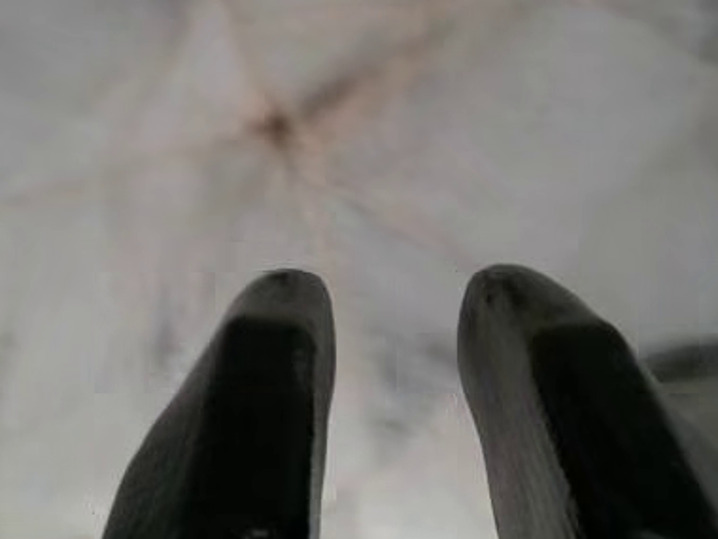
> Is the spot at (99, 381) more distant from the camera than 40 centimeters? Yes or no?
Yes
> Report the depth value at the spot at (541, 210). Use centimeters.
63.5 centimeters
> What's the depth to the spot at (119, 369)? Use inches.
28.1 inches
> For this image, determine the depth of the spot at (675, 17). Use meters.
0.619 meters
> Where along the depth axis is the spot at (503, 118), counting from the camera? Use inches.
25.2 inches
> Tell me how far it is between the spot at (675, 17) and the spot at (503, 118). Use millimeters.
159 millimeters
